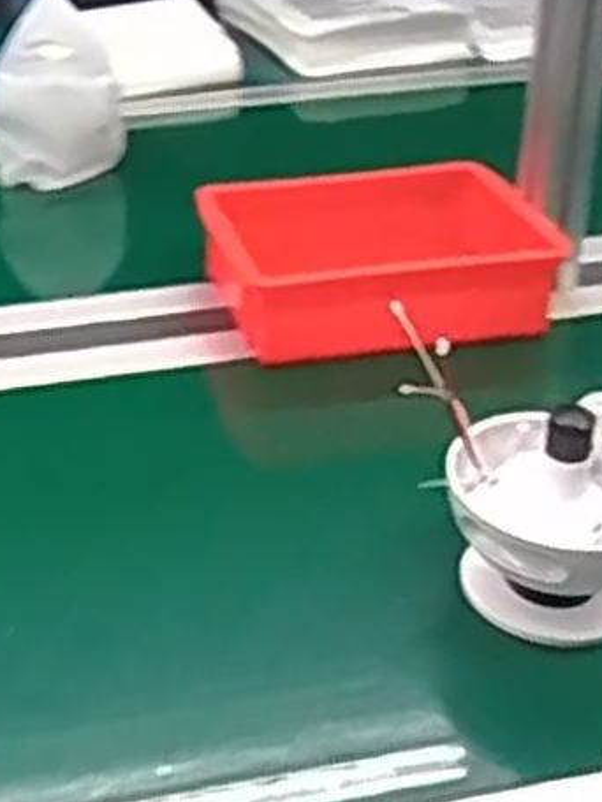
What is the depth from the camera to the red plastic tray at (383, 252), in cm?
102.3
